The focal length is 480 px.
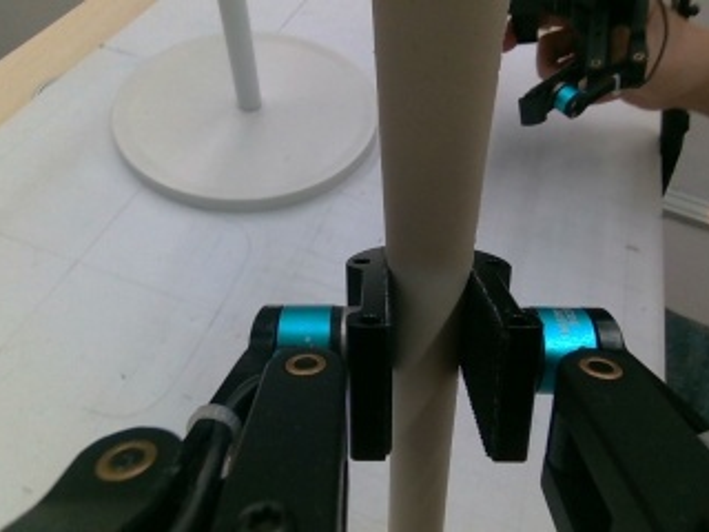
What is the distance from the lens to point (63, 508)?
0.050 m

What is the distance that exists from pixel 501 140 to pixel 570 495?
0.375 m

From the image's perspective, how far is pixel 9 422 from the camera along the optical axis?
25.5 cm

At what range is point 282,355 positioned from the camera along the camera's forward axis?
7.2cm

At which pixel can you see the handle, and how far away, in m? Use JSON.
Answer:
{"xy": [428, 222], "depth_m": 0.077}

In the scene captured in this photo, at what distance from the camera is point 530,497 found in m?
0.245

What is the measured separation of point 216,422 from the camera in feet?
0.209

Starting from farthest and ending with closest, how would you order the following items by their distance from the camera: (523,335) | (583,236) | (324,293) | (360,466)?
(583,236), (324,293), (360,466), (523,335)

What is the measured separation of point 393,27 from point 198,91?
368 mm

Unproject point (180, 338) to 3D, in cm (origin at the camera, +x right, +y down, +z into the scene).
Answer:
(-10.2, 4.2, 28.6)

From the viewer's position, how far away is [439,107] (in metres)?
0.069

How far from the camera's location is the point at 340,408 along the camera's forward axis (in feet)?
0.202

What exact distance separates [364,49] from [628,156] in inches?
10.23

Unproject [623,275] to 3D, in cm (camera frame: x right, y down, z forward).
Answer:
(19.0, 0.7, 32.9)

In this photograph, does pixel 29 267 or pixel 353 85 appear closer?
pixel 29 267

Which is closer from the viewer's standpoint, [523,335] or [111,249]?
[523,335]

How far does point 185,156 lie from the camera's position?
0.351m

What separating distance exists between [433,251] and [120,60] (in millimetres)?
447
